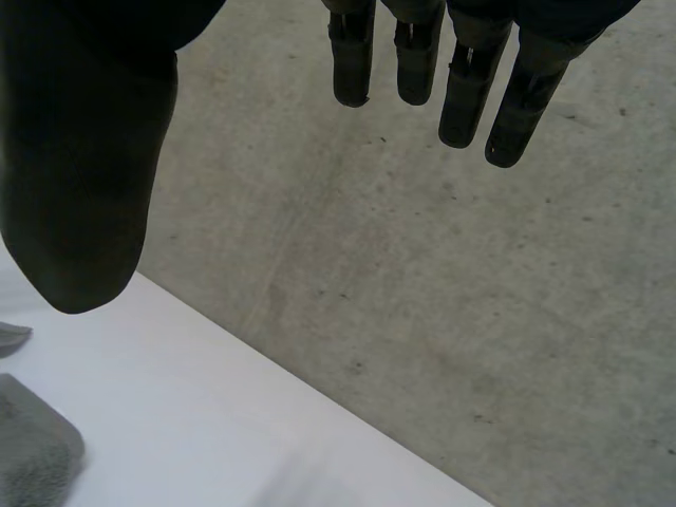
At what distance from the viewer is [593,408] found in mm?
599

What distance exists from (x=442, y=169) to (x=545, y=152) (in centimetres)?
14.9

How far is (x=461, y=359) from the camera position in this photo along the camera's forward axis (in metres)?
0.650

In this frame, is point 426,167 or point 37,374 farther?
point 426,167

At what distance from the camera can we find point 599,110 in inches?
22.95

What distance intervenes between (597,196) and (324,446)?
1.732 ft

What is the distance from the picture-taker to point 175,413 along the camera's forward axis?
51.6 cm

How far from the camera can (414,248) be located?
0.666 m

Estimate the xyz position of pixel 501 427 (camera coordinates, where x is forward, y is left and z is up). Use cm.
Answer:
(63.6, -25.7, -27.3)

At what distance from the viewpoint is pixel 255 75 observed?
0.735 metres

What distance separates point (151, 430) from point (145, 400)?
0.151 ft

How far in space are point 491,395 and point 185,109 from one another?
0.730 metres

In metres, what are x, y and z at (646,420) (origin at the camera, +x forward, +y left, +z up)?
(0.581, -0.440, -0.241)

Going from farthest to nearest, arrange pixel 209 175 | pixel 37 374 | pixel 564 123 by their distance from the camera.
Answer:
1. pixel 209 175
2. pixel 564 123
3. pixel 37 374

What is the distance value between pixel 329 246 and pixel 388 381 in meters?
0.244

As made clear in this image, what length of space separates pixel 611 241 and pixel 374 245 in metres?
0.342

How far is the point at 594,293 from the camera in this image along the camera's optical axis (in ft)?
1.950

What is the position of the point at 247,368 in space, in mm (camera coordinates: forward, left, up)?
(675, 141, -192)

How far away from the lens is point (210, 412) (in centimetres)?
54.8

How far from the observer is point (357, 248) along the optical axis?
0.693 meters

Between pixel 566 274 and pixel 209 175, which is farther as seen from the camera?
pixel 209 175

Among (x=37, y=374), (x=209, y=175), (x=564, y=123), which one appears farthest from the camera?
(x=209, y=175)
